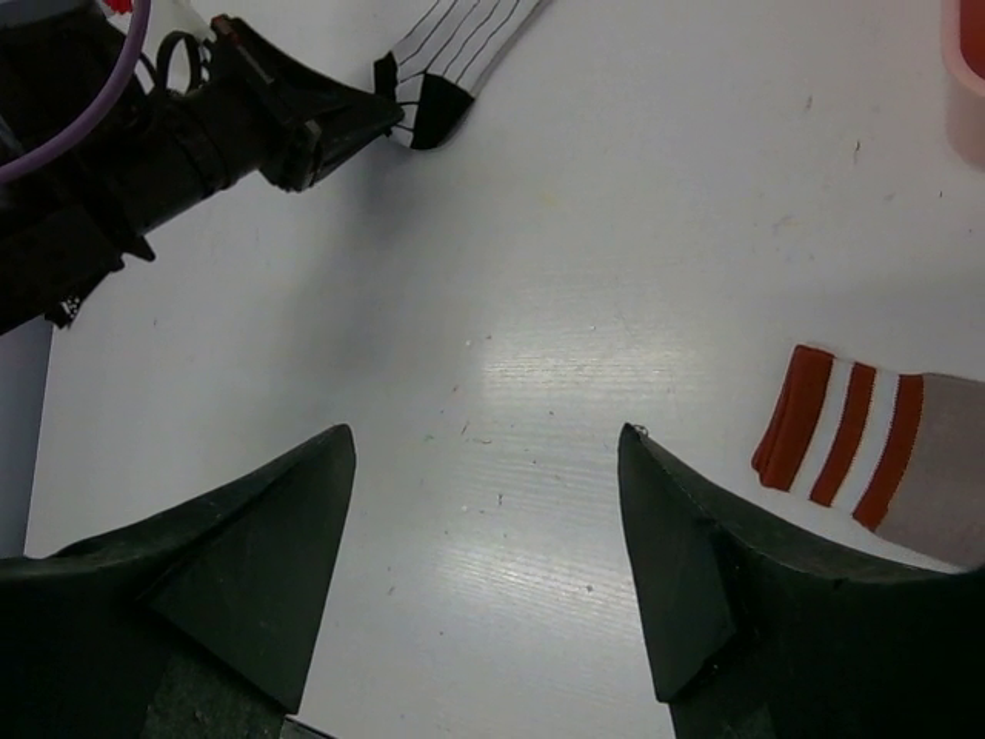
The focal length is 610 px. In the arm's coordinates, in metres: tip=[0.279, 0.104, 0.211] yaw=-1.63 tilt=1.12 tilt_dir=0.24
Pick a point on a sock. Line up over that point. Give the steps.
Sock: at (870, 442)
Where the gripper would land: (704, 452)
Error right in the image ≈ 0.077 m
Error up in the image ≈ 0.003 m
Image right, in the arm's axes = (cos(yaw), sin(yaw)) = (cos(-1.63), sin(-1.63)) = (-0.059, -0.998)
Image up, in the arm's axes = (-sin(yaw), cos(yaw)) = (0.998, -0.059)
Move = error right × image right + error up × image up = 0.077 × (-0.059, -0.998) + 0.003 × (0.998, -0.059) = (-0.002, -0.077) m
Target = tip + move = (0.279, 0.104) + (-0.002, -0.077) = (0.277, 0.027) m
Length of the move = √((-0.002)² + (-0.077)²) = 0.077 m
Lined up already (within 0.02 m)? 0.077 ≥ 0.02, so no
